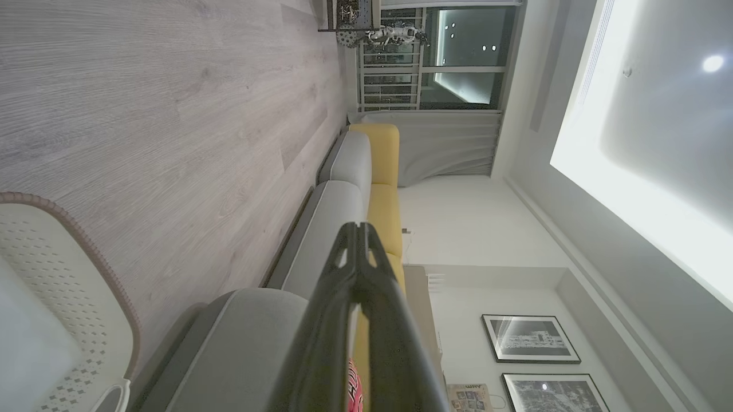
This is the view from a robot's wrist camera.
Checking point [275, 264] against point [493, 380], the one with less depth is point [275, 264].
Checking point [189, 147] against point [270, 229], the one with less depth is point [189, 147].
Checking point [331, 41] against point [201, 173], the one with less depth is point [201, 173].
Measured from the camera, point [575, 38] is 2.99 m away.
Going straight from point [575, 38] to point [189, 147] covers 3.97 m.
The segment joining point [331, 41] and point [493, 380] has a length of 3.07 m.
Going straight from point [270, 229] to point [275, 264] covers 0.18 m.
